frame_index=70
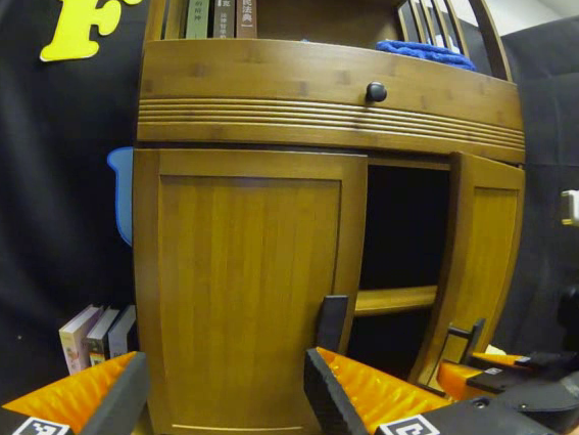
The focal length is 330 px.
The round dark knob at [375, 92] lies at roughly 359 mm from the camera.
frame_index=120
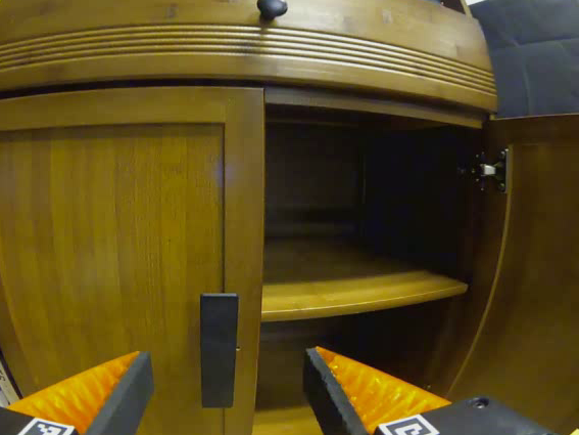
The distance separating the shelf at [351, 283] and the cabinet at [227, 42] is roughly 321 mm.
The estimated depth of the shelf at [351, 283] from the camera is 385 mm.
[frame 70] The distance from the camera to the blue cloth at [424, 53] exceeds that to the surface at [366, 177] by 67 mm.
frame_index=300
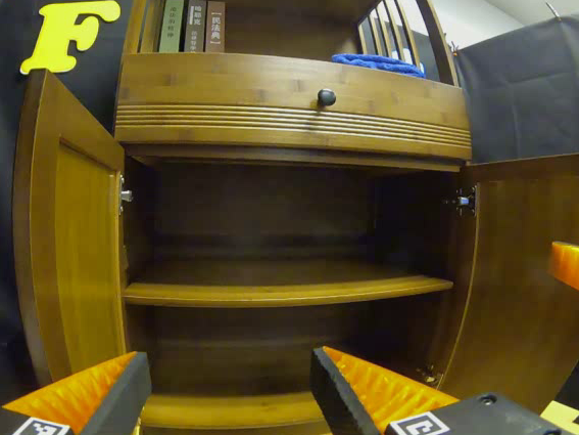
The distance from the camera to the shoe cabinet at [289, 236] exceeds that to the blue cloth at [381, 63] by 271 mm.
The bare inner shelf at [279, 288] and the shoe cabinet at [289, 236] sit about 327 mm from each other.
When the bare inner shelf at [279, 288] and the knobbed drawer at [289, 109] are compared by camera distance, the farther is the bare inner shelf.
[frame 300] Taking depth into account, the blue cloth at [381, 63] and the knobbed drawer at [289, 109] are 265 mm apart.
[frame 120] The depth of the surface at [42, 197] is 222 mm.
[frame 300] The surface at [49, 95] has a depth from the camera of 123 mm.
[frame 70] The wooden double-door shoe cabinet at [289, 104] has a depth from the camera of 370 mm.
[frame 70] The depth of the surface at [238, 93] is 360 mm.
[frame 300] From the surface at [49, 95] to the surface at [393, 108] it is 462 mm.
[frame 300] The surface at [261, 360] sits 744 mm from the camera.
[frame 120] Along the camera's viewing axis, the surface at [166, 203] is 256 mm out.
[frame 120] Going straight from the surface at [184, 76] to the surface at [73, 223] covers 174 mm.
